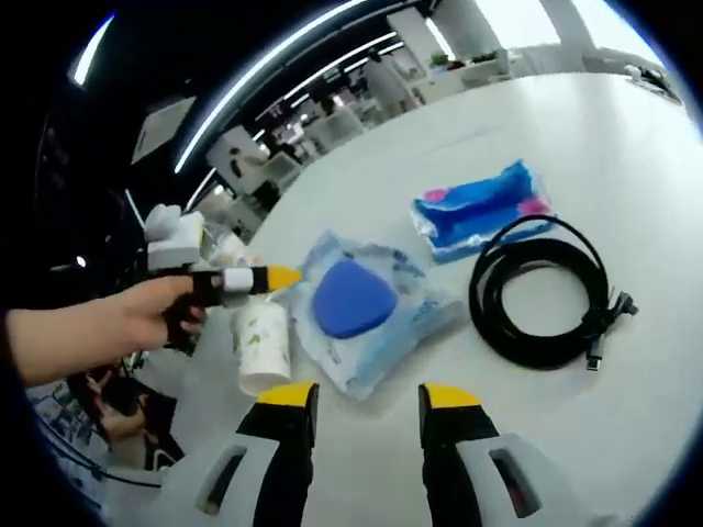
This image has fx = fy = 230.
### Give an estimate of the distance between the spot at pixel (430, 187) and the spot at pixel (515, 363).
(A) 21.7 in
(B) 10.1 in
B

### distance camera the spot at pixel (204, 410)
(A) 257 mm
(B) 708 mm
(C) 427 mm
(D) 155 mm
A

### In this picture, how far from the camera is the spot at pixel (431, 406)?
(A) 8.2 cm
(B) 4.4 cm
A

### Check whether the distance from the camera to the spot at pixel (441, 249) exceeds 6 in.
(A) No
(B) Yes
B

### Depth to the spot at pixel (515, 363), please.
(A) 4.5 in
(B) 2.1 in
A

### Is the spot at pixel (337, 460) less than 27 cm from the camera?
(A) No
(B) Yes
B

